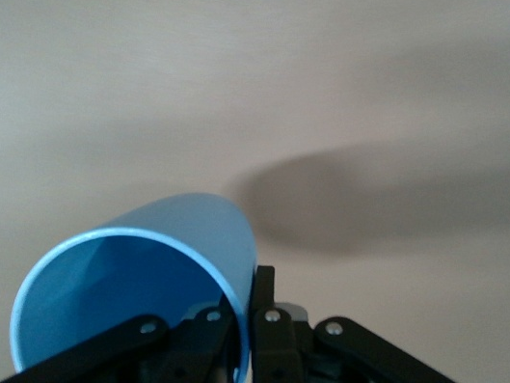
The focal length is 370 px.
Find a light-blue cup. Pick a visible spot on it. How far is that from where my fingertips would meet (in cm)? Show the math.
Where the fingertips would meet: pixel (254, 288), depth: about 16.4 cm
Light-blue cup: pixel (166, 259), depth: about 19.2 cm
Ahead = object depth - fingertip depth = 19.2 - 16.4 = 2.8 cm
Right of the fingertips: about -4.7 cm
Down from the fingertips: about -0.5 cm
Total distance = sqrt(ahead^2 + right^2 + down^2) = sqrt(2.8^2 + (-4.7)^2 + (-0.5)^2) = 5.5 cm
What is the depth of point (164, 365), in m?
0.089
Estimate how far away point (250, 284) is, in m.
0.143
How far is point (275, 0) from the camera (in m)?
0.222
